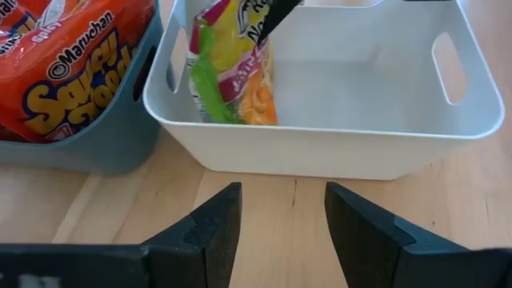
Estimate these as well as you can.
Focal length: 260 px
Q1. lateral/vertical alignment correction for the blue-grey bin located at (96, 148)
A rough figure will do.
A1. Left by 110 mm; up by 1 mm.

